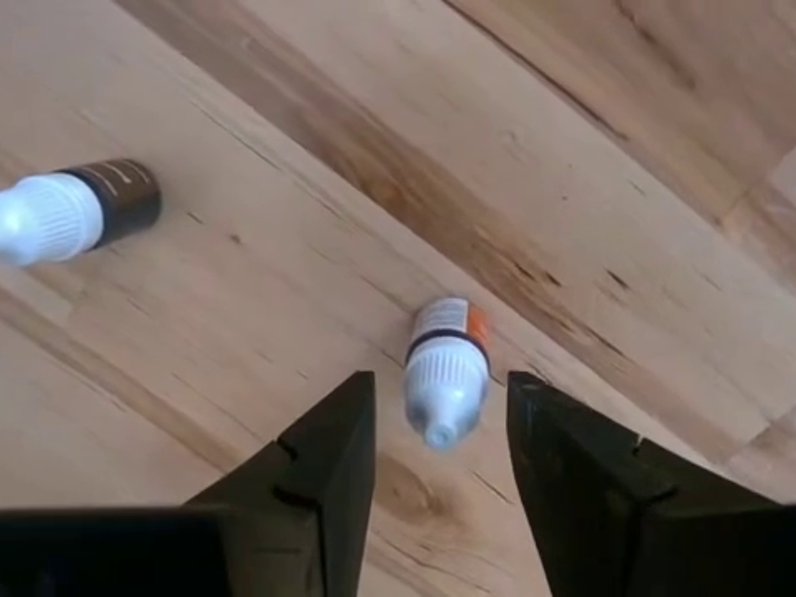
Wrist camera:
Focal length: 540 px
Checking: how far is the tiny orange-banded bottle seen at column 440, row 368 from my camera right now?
10.6 centimeters.
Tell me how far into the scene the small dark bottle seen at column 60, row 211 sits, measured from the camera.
10.7 centimeters.
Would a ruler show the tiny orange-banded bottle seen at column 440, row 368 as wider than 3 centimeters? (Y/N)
N.
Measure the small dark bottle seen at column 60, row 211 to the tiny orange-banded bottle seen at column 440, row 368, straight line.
8.2 centimeters.
